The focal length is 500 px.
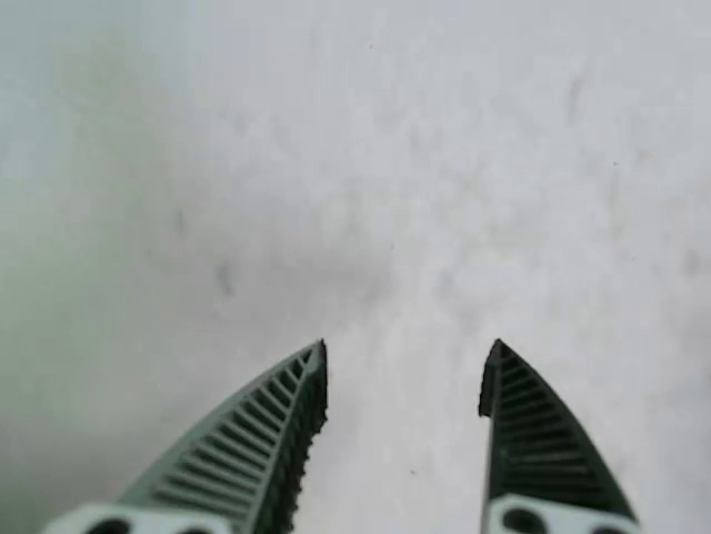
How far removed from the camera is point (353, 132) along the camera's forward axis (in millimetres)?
161

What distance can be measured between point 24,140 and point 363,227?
11.5 cm

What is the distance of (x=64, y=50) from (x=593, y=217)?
178 mm

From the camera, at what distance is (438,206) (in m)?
0.158

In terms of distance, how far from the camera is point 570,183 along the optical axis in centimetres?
15.5

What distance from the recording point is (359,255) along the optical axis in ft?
0.519

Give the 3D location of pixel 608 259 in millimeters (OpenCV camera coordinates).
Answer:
(80, 0, 153)

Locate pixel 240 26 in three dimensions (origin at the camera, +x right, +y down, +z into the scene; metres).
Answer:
(-0.034, -0.076, 0.165)

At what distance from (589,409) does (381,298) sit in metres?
0.069

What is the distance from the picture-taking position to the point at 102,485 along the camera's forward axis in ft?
0.514

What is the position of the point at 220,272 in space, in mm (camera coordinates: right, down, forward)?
(-39, 4, 161)

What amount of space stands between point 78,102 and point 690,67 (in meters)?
0.193

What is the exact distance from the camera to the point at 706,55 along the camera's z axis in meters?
0.153

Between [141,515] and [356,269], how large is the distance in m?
0.098

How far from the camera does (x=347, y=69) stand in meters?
0.162

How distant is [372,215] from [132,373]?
0.297 feet

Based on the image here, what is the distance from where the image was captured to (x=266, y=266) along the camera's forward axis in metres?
0.160

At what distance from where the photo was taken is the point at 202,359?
0.521 feet
